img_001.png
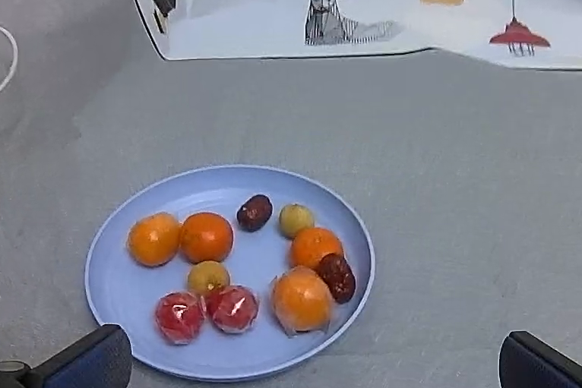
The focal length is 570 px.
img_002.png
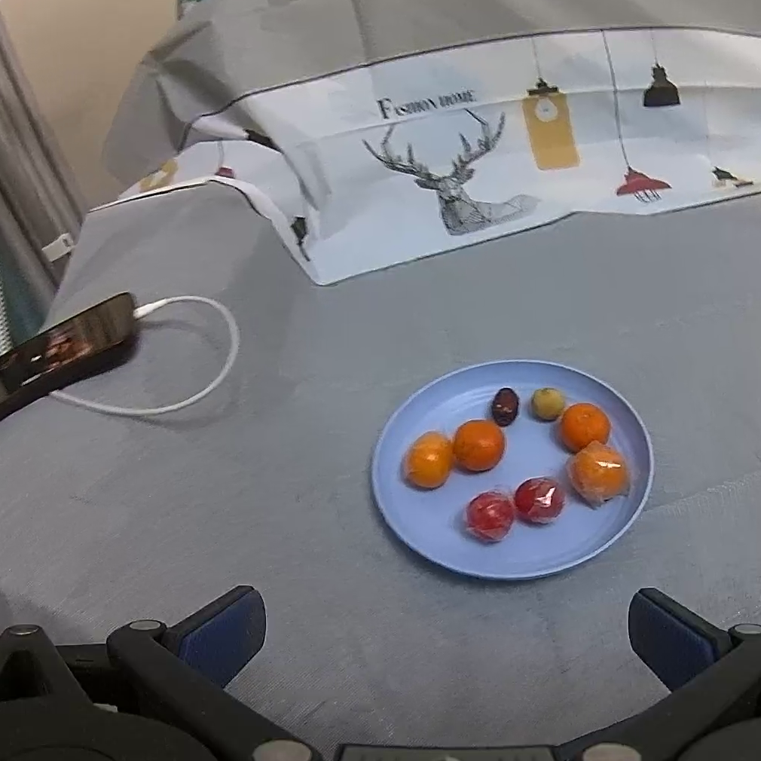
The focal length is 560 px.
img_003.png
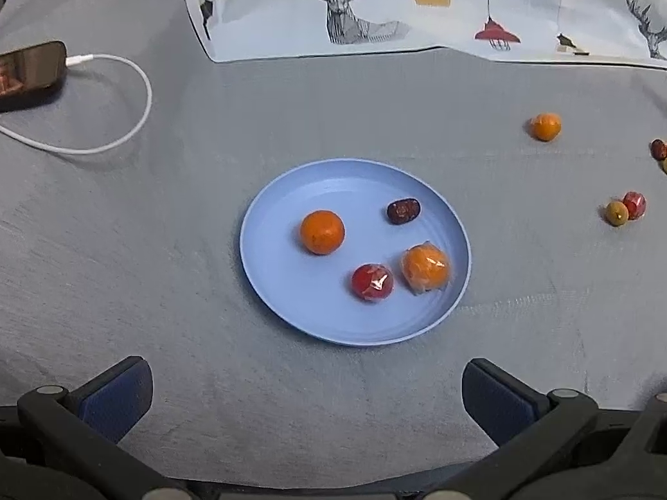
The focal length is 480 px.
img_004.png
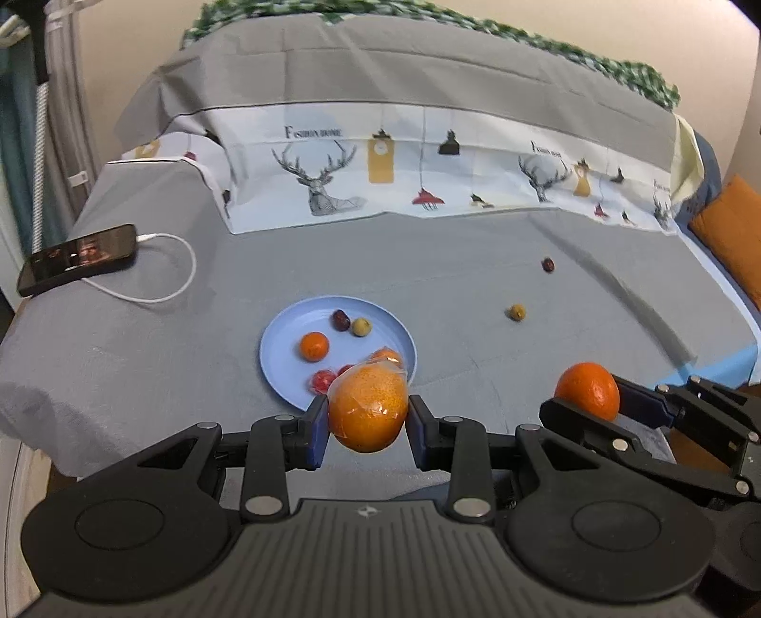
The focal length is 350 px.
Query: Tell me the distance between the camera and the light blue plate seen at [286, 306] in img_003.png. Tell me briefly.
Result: Roughly 0.383 m from the viewpoint.
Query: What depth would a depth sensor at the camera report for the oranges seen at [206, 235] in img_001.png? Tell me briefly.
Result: Around 0.388 m.
